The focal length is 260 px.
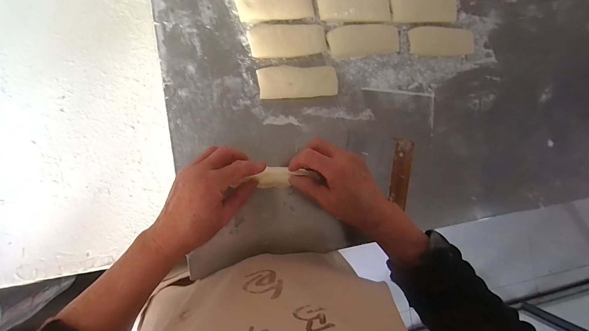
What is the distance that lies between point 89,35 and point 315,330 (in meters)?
0.675

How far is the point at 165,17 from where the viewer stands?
1.312 feet

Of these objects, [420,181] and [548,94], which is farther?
[548,94]

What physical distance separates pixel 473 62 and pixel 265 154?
0.415 metres

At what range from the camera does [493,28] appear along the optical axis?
19.44 inches

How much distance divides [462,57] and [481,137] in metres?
0.148

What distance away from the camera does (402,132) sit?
455 millimetres

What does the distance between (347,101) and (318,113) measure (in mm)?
57

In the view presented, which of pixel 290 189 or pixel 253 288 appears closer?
pixel 253 288

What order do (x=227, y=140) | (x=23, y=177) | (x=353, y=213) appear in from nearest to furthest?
(x=353, y=213), (x=227, y=140), (x=23, y=177)

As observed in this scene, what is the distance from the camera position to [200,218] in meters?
0.299

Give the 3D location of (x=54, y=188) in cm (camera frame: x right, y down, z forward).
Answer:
(-46.5, 4.5, 51.3)

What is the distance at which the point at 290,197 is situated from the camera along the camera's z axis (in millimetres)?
428

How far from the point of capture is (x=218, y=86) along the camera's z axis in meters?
0.408

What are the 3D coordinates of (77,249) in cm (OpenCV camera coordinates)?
(-40.8, 15.8, 49.9)

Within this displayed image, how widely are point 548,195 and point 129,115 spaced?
2.725ft

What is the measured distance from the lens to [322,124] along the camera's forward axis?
0.431 metres

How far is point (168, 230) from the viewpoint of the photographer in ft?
0.983

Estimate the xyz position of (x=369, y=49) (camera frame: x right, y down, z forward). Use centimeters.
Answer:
(12.7, -19.7, 44.9)

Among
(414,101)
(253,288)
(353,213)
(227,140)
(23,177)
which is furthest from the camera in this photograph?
(23,177)

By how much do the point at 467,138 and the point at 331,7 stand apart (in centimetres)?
32.6

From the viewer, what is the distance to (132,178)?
1.749 feet

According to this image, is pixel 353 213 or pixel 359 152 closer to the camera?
pixel 353 213
